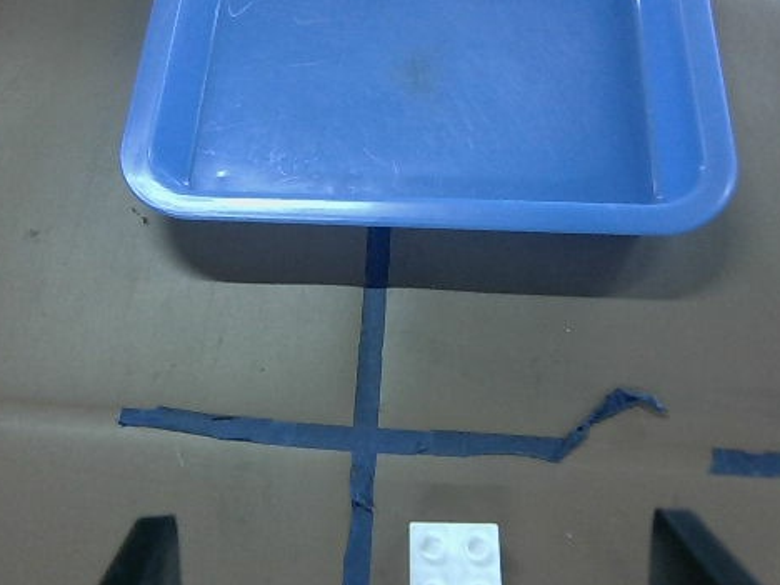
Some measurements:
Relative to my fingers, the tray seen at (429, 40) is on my right.
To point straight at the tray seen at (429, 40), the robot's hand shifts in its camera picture up.
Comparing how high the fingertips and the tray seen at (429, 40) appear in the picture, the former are lower.
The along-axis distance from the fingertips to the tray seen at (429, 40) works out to 250 mm.
